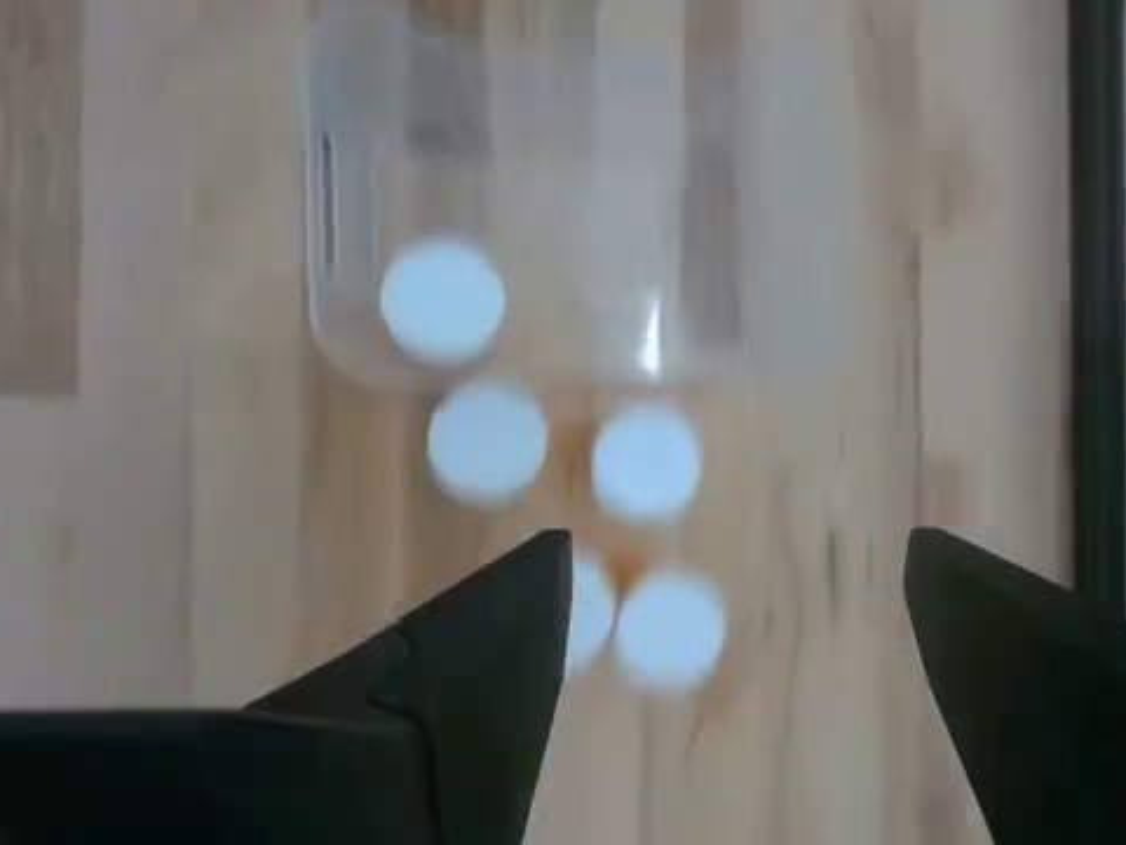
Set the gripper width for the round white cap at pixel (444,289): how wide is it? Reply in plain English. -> The true width of the round white cap at pixel (444,289) is 4.5 centimetres.
